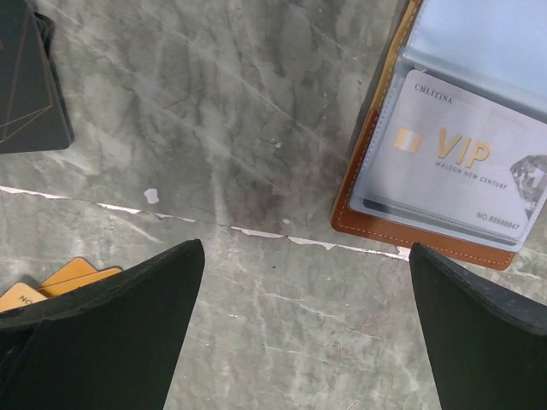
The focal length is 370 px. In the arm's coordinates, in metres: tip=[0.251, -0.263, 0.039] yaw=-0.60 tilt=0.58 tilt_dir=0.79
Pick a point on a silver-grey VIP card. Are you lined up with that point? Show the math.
Silver-grey VIP card: pixel (463, 161)
Spot straight below the gripper: (300, 224)
Gap right in the image: about 0.072 m
Gap up in the image: about 0.031 m
Image right, in the arm's axes = (cos(yaw), sin(yaw)) = (cos(-0.60), sin(-0.60)) = (0.825, -0.565)
Image up, in the arm's axes = (-sin(yaw), cos(yaw)) = (0.565, 0.825)
Move = gap right * image right + gap up * image up = 0.072 * (0.825, -0.565) + 0.031 * (0.565, 0.825) = (0.077, -0.015) m
Goal = tip + move = (0.251, -0.263) + (0.077, -0.015) = (0.328, -0.278) m
Length of the move = sqrt(0.077^2 + (-0.015)^2) = 0.078 m
Lined up (within 0.02 m)? 0.078 >= 0.02, so no
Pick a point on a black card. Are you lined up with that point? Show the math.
Black card: pixel (13, 120)
Spot straight below the gripper: (300, 224)
Gap right in the image: about -0.112 m
Gap up in the image: about 0.050 m
Image right, in the arm's axes = (cos(yaw), sin(yaw)) = (cos(-0.60), sin(-0.60)) = (0.825, -0.565)
Image up, in the arm's axes = (-sin(yaw), cos(yaw)) = (0.565, 0.825)
Move = gap right * image right + gap up * image up = -0.112 * (0.825, -0.565) + 0.050 * (0.565, 0.825) = (-0.064, 0.105) m
Goal = tip + move = (0.251, -0.263) + (-0.064, 0.105) = (0.187, -0.158) m
Length of the move = sqrt((-0.064)^2 + 0.105^2) = 0.123 m
Lined up (within 0.02 m)? 0.123 >= 0.02, so no
